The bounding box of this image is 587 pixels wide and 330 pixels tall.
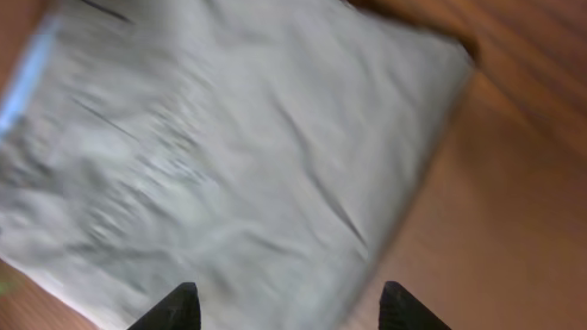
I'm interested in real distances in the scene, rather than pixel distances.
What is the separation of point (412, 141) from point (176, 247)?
0.180 meters

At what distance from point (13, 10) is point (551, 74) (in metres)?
0.399

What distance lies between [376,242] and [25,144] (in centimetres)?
29.1

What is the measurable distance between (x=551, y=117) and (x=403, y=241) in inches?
4.34

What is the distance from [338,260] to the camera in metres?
0.251

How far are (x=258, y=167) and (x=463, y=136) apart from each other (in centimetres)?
13.1

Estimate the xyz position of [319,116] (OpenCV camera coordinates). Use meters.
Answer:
(0.017, -0.032, 0.253)

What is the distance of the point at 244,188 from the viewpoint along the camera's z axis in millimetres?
267

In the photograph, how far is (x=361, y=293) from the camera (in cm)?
24.7

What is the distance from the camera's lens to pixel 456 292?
0.233 m

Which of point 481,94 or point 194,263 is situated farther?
point 194,263

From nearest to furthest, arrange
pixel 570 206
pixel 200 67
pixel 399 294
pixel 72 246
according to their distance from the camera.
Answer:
pixel 399 294
pixel 570 206
pixel 200 67
pixel 72 246

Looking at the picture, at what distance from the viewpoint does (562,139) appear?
219 mm

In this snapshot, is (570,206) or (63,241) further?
(63,241)

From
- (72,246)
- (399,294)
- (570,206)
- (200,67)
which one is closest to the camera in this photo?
(399,294)

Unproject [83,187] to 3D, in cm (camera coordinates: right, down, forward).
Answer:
(-16.6, 1.8, 30.1)

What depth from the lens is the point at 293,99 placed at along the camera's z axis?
25.8cm

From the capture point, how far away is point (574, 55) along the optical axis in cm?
21.7

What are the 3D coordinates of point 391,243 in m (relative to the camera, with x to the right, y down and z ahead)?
(0.061, 0.049, 0.243)

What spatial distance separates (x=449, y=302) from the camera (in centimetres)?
23.4

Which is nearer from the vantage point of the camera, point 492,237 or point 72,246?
point 492,237

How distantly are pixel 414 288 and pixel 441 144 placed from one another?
90mm

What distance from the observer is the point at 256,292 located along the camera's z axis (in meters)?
0.265
